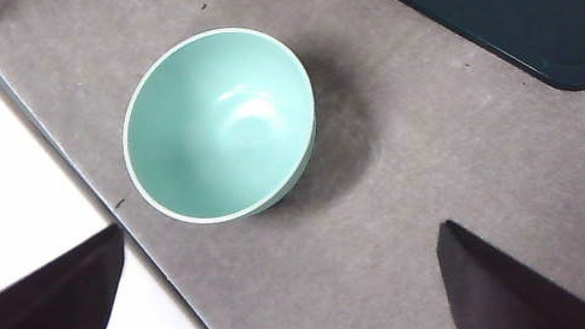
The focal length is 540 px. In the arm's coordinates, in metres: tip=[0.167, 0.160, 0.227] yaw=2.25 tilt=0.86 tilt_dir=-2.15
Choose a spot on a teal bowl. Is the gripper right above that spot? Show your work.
Teal bowl: at (219, 135)
Where the gripper would land: (403, 312)
Offset right in the image ≈ -0.113 m
Offset up in the image ≈ 0.113 m
Image right, in the arm's axes = (cos(yaw), sin(yaw)) = (cos(2.25), sin(2.25)) = (-0.628, 0.778)
Image up, in the arm's axes = (-sin(yaw), cos(yaw)) = (-0.778, -0.628)
Move = offset right × image right + offset up × image up = -0.113 × (-0.628, 0.778) + 0.113 × (-0.778, -0.628) = (-0.017, -0.159) m
New position = tip + move = (0.167, 0.160) + (-0.017, -0.159) = (0.150, 0.001) m
Distance to move = √((-0.017)² + (-0.159)²) = 0.160 m
Lined up (within 0.02 m)? 0.160 ≥ 0.02, so no
